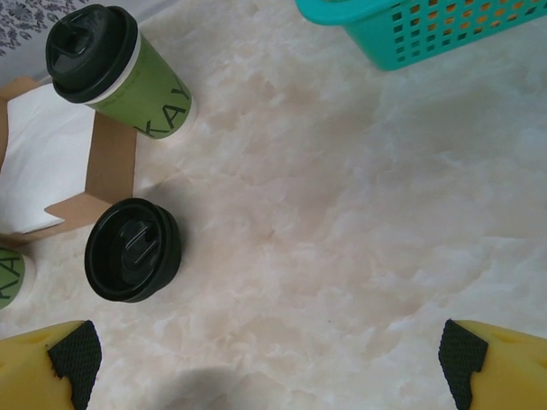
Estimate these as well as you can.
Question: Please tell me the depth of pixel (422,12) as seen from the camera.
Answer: Roughly 0.218 meters.

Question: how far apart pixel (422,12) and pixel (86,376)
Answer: It comes to 0.250 meters.

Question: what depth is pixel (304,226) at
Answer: Depth: 0.280 meters.

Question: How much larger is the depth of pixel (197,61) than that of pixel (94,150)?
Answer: 0.062 meters behind.

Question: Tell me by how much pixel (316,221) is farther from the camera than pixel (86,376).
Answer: That's about 0.189 meters.

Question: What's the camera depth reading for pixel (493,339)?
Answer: That's 0.078 meters.

